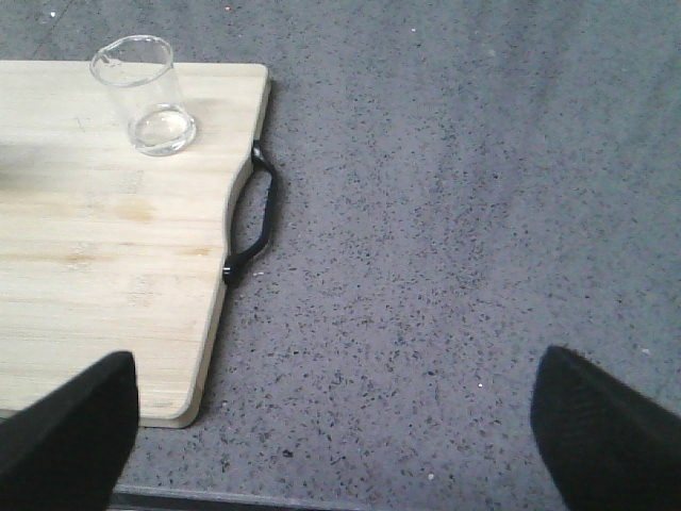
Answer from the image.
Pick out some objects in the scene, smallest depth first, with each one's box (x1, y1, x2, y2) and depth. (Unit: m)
1. wooden tray: [0, 61, 269, 427], 0.305 m
2. clear glass cup: [89, 35, 197, 155], 0.341 m

